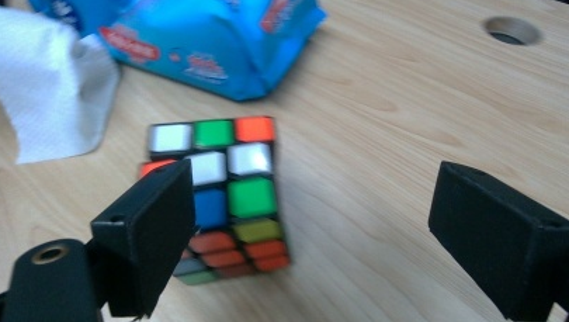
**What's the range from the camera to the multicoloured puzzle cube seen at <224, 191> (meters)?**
Its depth is about 0.122 meters.

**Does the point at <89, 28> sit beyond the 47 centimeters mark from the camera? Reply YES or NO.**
NO.

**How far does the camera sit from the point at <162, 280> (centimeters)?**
Around 7.3 centimeters.

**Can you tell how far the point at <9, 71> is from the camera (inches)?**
About 7.6 inches.

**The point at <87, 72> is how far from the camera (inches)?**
The depth is 8.4 inches.

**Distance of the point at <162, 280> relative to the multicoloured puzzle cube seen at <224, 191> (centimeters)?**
The distance is about 5.2 centimeters.

